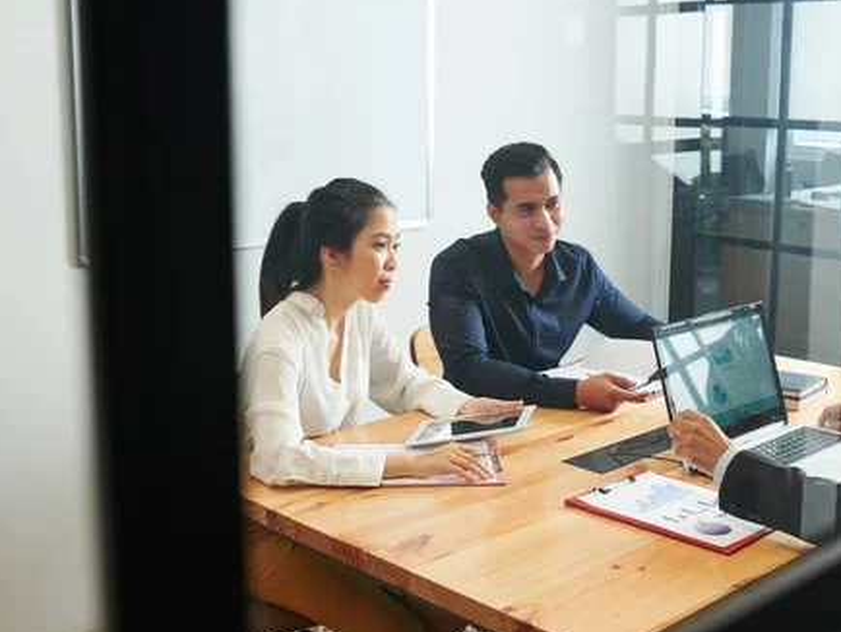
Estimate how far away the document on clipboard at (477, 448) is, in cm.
142.0
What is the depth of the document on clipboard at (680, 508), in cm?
130.1
